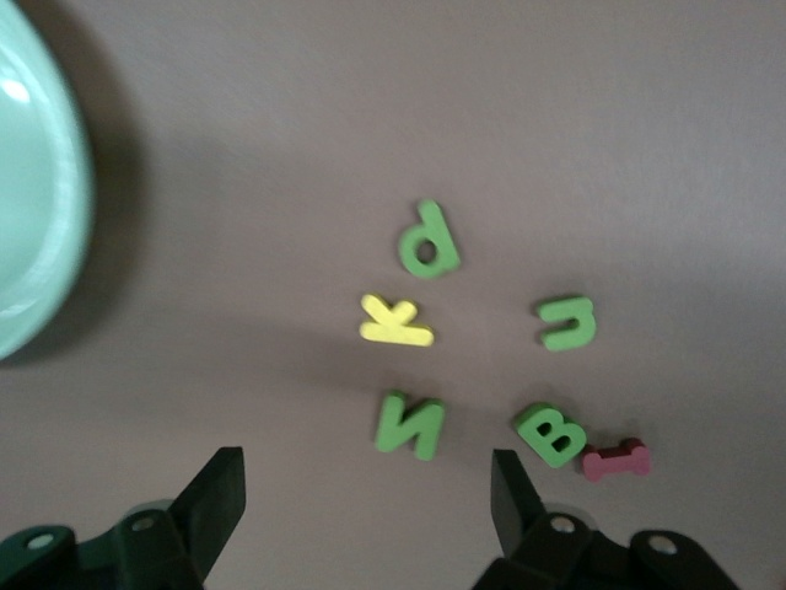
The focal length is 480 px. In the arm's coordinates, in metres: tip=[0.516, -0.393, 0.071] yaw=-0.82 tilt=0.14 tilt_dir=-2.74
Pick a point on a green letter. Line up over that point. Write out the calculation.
Green letter: pixel (424, 420)
Spot straight below the gripper: (383, 389)
Gap right in the image ≈ 0.020 m
Gap up in the image ≈ -0.015 m
Image right, in the arm's axes = (cos(yaw), sin(yaw)) = (cos(-0.82), sin(-0.82)) = (0.682, -0.731)
Image up, in the arm's axes = (-sin(yaw), cos(yaw)) = (0.731, 0.682)
Move = gap right × image right + gap up × image up = 0.020 × (0.682, -0.731) + (-0.015) × (0.731, 0.682) = (0.003, -0.025) m
Goal = tip + move = (0.516, -0.393) + (0.003, -0.025) = (0.519, -0.418) m
Distance to move = √(0.003² + (-0.025)²) = 0.025 m
Already lined up (within 0.02 m)? 0.025 ≥ 0.02, so no
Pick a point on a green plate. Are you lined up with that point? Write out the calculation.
Green plate: pixel (44, 154)
Spot straight below the gripper: (383, 389)
Gap right in the image ≈ -0.147 m
Gap up in the image ≈ 0.118 m
Image right, in the arm's axes = (cos(yaw), sin(yaw)) = (cos(-0.82), sin(-0.82)) = (0.682, -0.731)
Image up, in the arm's axes = (-sin(yaw), cos(yaw)) = (0.731, 0.682)
Move = gap right × image right + gap up × image up = -0.147 × (0.682, -0.731) + 0.118 × (0.731, 0.682) = (-0.014, 0.188) m
Goal = tip + move = (0.516, -0.393) + (-0.014, 0.188) = (0.502, -0.205) m
Distance to move = √((-0.014)² + 0.188²) = 0.189 m
Lined up (within 0.02 m)? 0.189 ≥ 0.02, so no
